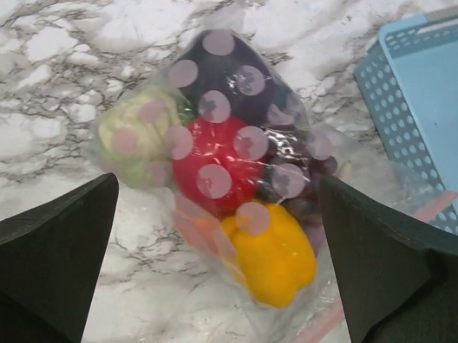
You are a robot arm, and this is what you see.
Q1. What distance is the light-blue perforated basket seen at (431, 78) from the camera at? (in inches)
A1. ~17.5 inches

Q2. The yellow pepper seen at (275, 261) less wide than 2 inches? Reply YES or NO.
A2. NO

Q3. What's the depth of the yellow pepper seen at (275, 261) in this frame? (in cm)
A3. ~26.3 centimetres

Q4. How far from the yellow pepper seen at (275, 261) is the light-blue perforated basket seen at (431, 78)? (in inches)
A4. ~13.4 inches

